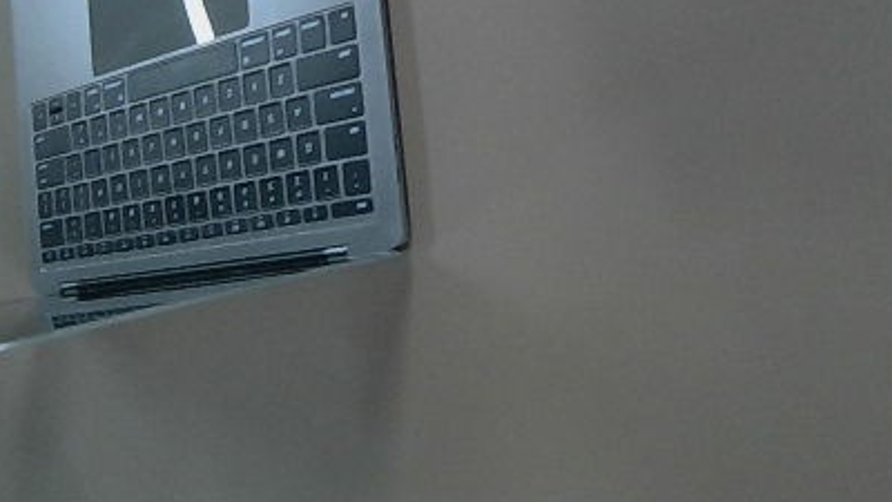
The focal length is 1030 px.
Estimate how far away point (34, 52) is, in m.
0.654
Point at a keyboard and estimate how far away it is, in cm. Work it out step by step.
Location: (233, 137)
Edges: (183, 54), (214, 239)
Span in pixels = sqrt((214 - 183)^2 + (239 - 54)^2) = 188 px
True span ≈ 10.3 cm
Depth = focal length * true span / span in pixels = 1030 * 10.3 / 188 = 56.4 cm
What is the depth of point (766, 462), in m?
0.377
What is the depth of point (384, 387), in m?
0.487
